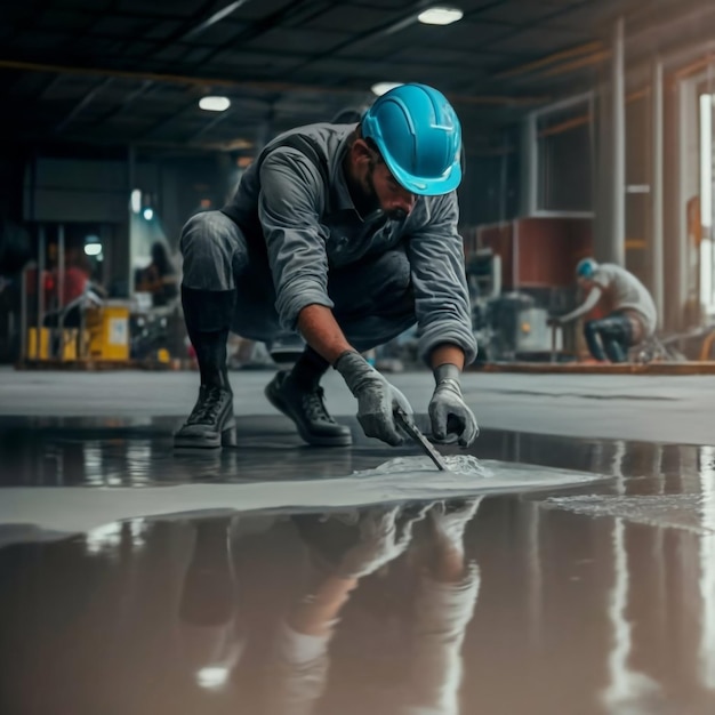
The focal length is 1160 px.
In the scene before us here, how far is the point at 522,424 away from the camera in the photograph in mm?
3176

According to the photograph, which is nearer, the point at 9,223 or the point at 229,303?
the point at 229,303

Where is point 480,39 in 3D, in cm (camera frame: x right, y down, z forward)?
(90, -234, 855)

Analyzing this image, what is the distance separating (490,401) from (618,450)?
2.12 m

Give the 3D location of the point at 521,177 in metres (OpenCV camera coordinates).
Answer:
(1.39, -1.53, 9.86)

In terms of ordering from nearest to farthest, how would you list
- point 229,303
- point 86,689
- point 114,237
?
1. point 86,689
2. point 229,303
3. point 114,237

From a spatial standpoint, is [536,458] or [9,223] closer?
[536,458]

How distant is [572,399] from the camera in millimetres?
4508

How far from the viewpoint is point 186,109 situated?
1059 centimetres

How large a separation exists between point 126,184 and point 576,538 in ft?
35.5

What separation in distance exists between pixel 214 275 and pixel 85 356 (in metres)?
8.84

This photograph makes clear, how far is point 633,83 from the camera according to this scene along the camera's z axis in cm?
838

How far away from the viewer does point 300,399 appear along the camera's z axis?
2.52 meters

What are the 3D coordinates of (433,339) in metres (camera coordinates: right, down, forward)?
(0.13, -0.03, 2.07)

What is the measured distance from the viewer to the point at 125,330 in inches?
424

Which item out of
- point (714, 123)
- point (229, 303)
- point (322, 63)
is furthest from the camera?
point (322, 63)

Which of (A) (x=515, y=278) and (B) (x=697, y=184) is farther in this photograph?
(A) (x=515, y=278)

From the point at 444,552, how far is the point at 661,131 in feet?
24.3

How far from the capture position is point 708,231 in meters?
7.58

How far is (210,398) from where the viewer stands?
233 centimetres

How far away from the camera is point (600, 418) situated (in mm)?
3389

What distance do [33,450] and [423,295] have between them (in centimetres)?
84

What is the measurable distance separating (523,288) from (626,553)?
8.68 m
